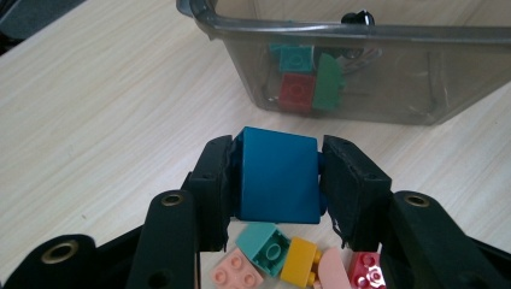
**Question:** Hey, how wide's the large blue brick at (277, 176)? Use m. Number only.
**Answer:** 0.03

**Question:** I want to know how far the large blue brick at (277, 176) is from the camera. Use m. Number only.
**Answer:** 0.10

